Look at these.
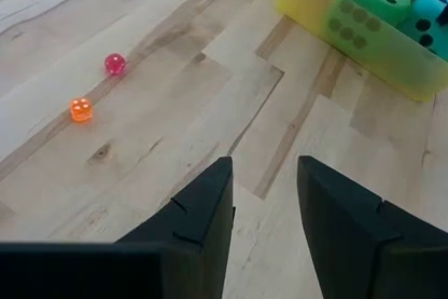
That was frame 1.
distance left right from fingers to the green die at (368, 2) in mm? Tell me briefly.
For the green die at (368, 2): 142 millimetres right.
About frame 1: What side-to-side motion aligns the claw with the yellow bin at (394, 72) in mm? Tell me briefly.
Best guess: 181 millimetres right.
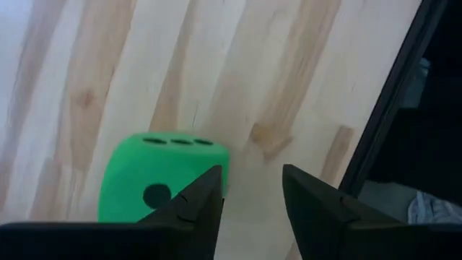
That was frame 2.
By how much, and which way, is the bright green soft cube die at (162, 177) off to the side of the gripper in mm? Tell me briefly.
Just about 54 millimetres left.
